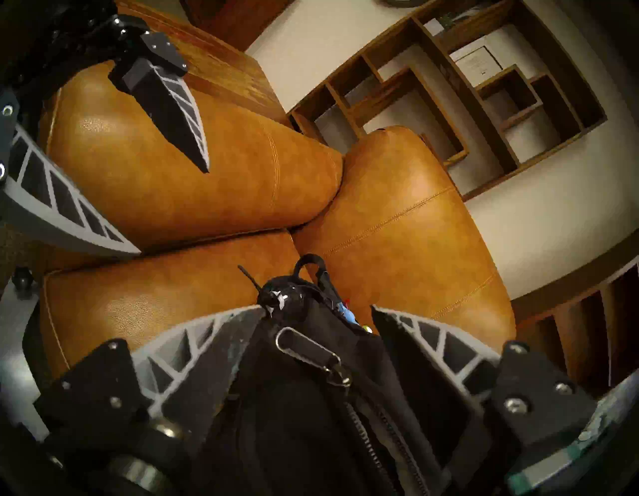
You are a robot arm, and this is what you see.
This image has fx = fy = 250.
<question>Range to the spot at pixel (157,255)? Tell me briefly.</question>
<answer>The camera is 14.0 inches from the spot at pixel (157,255).</answer>
<question>closer to camera: the spot at pixel (331,42) or the spot at pixel (428,200)? Tell me briefly.</question>
<answer>The spot at pixel (428,200) is closer.</answer>
<question>Which is nearest the camera out of the spot at pixel (460,264) and the spot at pixel (131,43)? Tell me briefly.</question>
<answer>The spot at pixel (131,43).</answer>
<question>Given the spot at pixel (475,276) and the spot at pixel (307,55), return the one closer to the camera. Tell me briefly.</question>
<answer>The spot at pixel (475,276) is in front.</answer>
<question>How far is the spot at pixel (157,255) to the spot at pixel (331,42)? Tell me briefly.</question>
<answer>Roughly 79.6 inches in a straight line.</answer>
